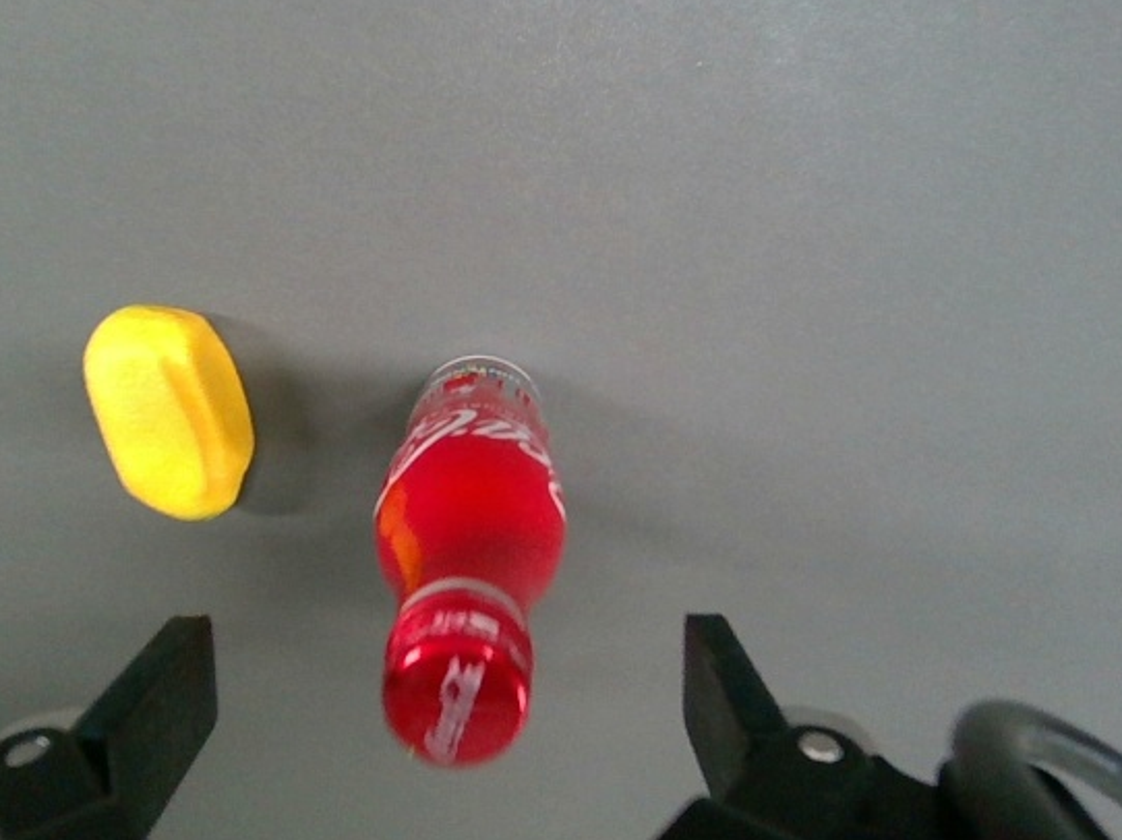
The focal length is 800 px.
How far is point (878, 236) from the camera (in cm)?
29.7
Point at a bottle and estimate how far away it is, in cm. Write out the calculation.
Pixel: (470, 522)
Opposite edges: (382, 567), (559, 557)
Size in the image = √((559 − 382)² + (567 − 557)²) = 177 px
Actual size ≈ 4.0 cm
Depth = focal length × actual size / size in the image = 800 × 4.0 / 177 = 18.1 cm
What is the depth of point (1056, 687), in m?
0.337
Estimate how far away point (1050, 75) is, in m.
0.286
